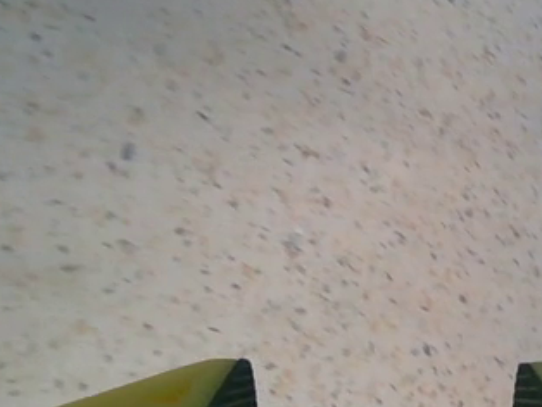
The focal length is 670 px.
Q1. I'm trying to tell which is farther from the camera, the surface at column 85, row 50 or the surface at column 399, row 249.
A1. the surface at column 399, row 249

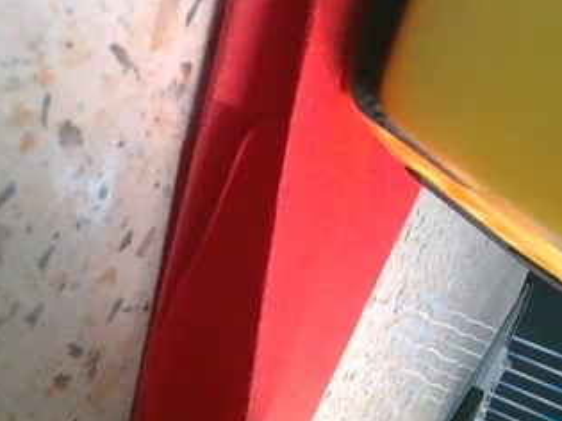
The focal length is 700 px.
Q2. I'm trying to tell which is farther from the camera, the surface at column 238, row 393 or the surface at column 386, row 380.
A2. the surface at column 386, row 380

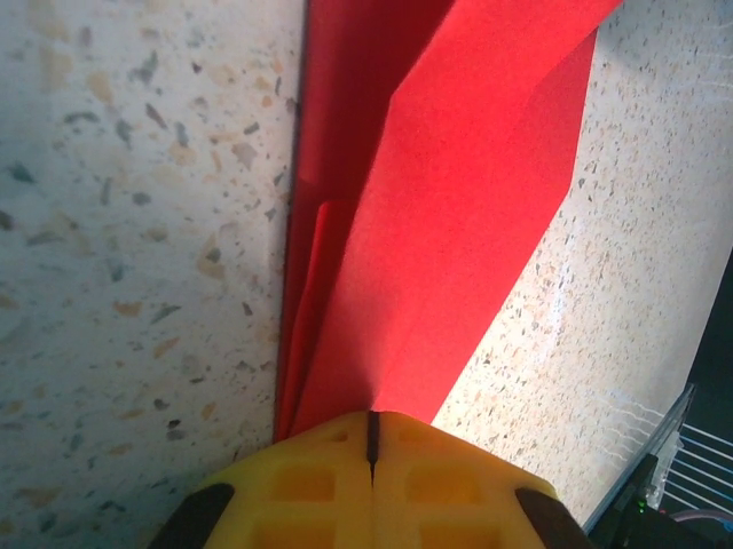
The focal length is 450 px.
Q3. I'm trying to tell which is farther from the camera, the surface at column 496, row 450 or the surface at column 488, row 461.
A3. the surface at column 496, row 450

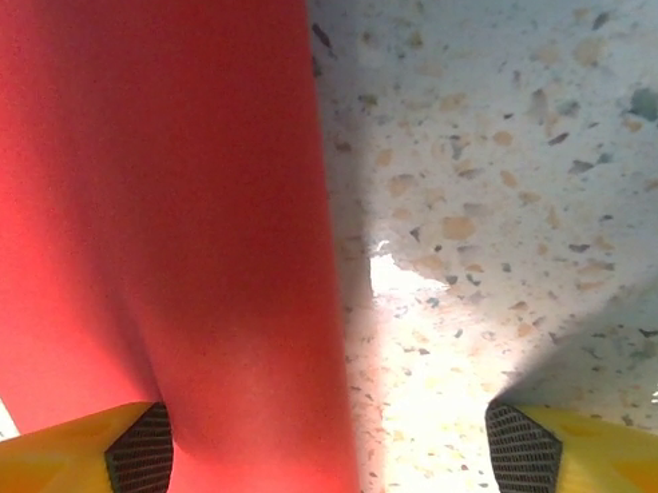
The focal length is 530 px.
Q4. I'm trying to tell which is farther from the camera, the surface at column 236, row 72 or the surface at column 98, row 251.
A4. the surface at column 98, row 251

